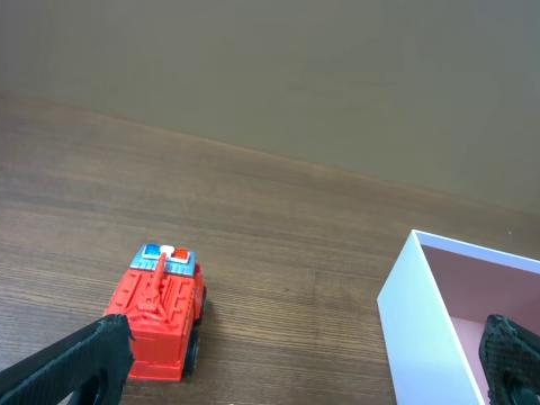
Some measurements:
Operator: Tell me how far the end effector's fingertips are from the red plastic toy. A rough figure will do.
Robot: ~6 inches.
